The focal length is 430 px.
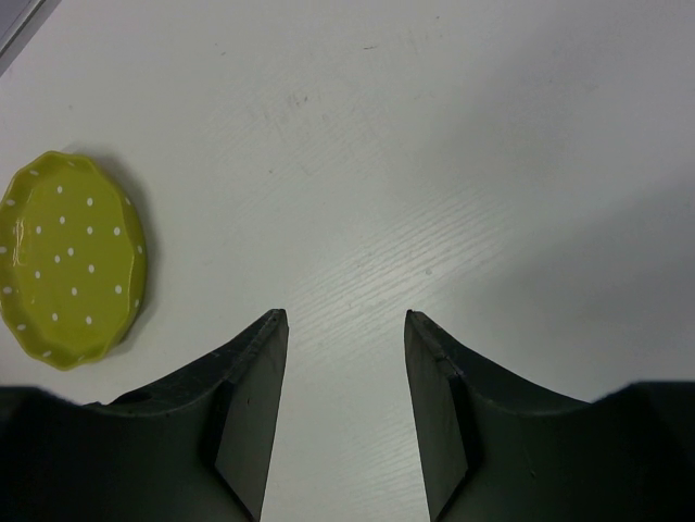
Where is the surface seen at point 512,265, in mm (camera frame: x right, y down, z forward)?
(99, 4, 251)

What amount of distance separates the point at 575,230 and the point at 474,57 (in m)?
0.118

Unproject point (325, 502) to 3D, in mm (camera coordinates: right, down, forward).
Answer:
(-13, 175, 305)

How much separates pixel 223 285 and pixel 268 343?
0.232 metres

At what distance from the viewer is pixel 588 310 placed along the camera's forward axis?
236 millimetres

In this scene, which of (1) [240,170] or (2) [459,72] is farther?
(1) [240,170]

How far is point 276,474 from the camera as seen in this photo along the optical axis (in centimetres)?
32.1

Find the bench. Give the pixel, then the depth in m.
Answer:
[434, 164], 0.267 m

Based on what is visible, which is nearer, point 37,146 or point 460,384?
point 460,384

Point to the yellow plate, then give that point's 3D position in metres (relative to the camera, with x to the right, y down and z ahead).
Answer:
(71, 261), at (-0.252, 0.002, 0.392)

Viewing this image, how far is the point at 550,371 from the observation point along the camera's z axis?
24.5cm

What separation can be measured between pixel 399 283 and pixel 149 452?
235mm

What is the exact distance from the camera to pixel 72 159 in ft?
1.199

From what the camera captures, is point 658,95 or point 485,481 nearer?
point 485,481

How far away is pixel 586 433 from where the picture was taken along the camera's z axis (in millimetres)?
41

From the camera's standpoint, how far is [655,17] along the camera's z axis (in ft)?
0.721

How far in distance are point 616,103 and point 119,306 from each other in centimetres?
38.9

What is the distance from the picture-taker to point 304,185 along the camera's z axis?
0.303 meters

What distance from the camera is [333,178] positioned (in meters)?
0.294
